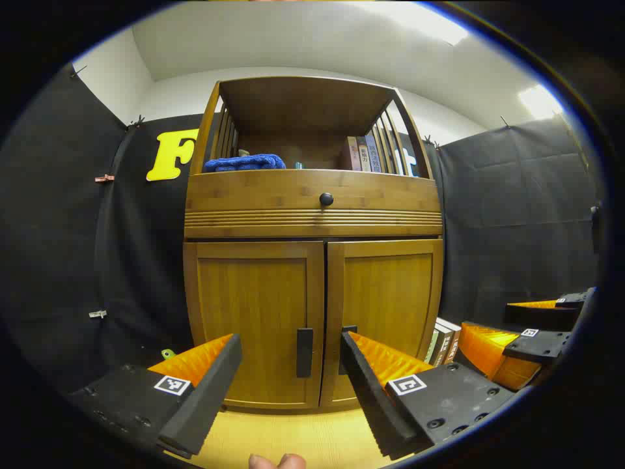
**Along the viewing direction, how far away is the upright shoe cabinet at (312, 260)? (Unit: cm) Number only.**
39.8

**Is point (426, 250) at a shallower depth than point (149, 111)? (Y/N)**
Y

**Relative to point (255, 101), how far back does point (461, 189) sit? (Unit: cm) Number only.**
47.0

